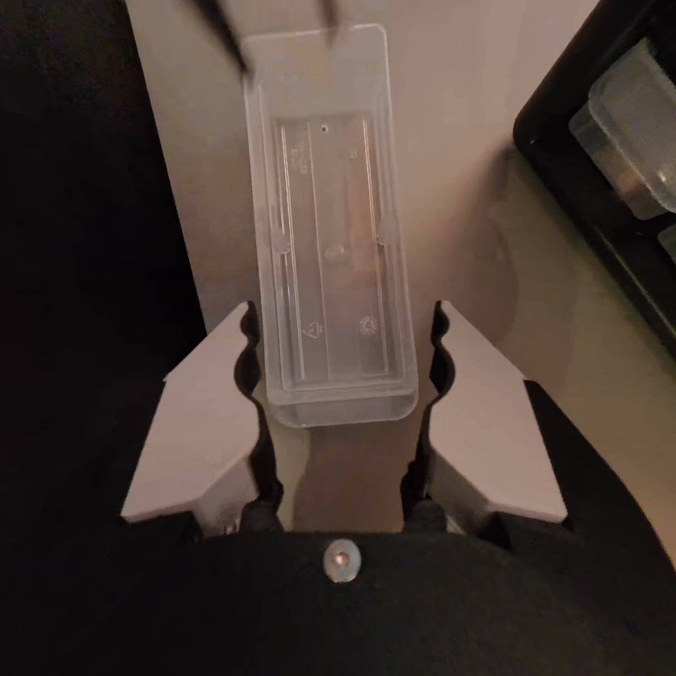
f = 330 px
the point at (359, 359) distance from lens (cm) ... 16.0
the point at (399, 62) distance from lens (cm) ... 16.2
the point at (331, 167) distance from lens (cm) ... 16.3
the point at (551, 303) distance from lens (cm) ... 15.6
